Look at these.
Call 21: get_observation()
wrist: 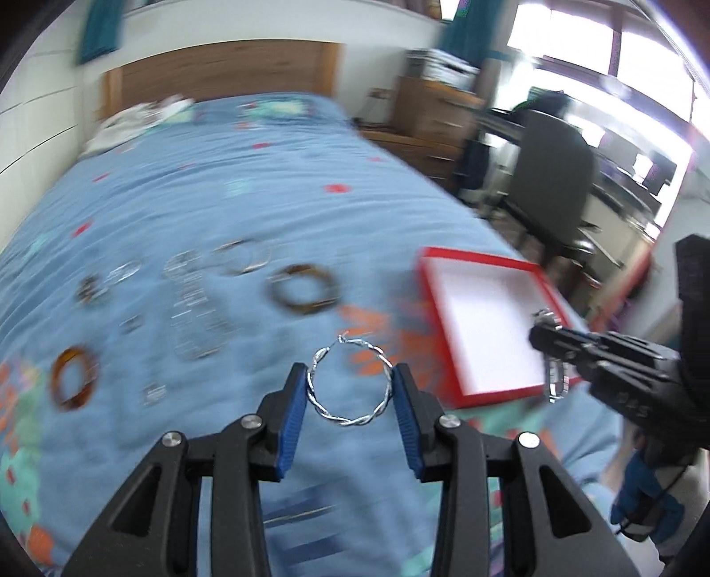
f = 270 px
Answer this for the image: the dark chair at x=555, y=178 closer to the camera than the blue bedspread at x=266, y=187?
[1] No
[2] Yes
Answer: 1
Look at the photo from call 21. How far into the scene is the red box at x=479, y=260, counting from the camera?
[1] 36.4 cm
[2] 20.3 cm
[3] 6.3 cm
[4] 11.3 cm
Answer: 1
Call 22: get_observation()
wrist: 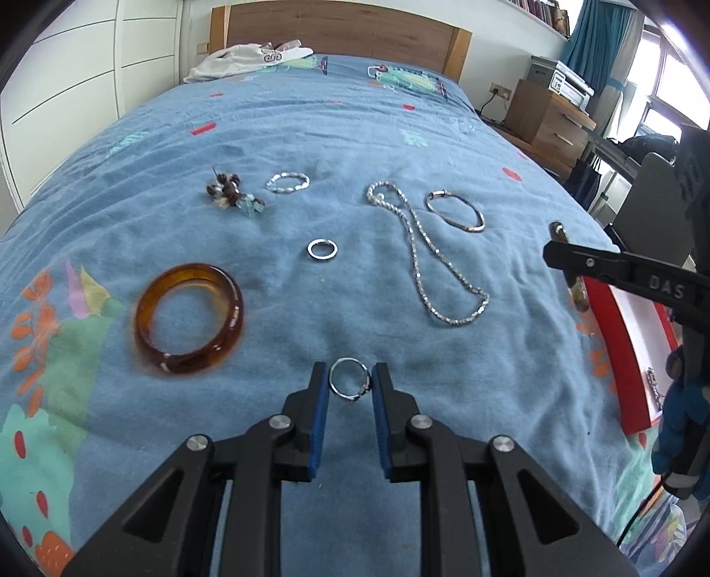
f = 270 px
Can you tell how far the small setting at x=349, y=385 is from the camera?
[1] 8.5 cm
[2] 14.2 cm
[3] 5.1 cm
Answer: 2
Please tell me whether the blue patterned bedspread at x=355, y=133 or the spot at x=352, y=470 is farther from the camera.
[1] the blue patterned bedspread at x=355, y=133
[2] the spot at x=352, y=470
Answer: 1
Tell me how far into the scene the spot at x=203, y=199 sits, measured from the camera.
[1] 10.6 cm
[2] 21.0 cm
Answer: 2
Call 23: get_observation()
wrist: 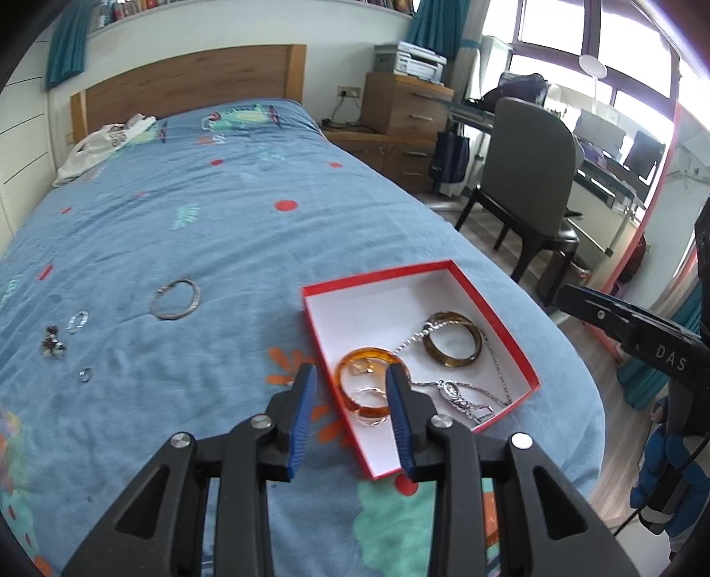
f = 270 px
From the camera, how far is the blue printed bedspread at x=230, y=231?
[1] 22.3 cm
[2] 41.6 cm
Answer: 2
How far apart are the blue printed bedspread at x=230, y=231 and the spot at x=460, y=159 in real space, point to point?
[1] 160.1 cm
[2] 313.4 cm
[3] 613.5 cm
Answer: 1
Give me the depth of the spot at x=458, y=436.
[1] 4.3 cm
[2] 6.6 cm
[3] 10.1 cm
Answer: 2
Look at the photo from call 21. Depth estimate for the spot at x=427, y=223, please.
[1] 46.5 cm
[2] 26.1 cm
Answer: 1
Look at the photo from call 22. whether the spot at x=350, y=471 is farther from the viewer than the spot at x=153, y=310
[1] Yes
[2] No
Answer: 2
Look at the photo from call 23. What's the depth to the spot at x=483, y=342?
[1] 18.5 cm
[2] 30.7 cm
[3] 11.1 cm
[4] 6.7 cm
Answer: 2
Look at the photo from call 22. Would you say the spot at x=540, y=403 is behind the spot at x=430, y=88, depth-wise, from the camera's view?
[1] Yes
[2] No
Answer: 2
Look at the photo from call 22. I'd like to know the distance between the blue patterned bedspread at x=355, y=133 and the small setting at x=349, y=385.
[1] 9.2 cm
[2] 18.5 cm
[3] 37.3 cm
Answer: 3
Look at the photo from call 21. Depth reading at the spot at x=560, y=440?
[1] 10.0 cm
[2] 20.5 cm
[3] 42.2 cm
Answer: 2
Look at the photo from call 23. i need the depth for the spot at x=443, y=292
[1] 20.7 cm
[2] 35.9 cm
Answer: 2
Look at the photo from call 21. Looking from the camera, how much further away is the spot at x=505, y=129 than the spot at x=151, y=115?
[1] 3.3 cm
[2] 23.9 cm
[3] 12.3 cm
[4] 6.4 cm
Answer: 2
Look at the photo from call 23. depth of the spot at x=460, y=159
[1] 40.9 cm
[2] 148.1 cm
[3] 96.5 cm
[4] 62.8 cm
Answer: 2
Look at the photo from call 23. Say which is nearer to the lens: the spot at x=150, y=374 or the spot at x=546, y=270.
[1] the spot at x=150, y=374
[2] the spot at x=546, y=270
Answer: 1
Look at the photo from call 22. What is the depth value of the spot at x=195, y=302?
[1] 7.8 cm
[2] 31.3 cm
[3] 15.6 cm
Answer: 3
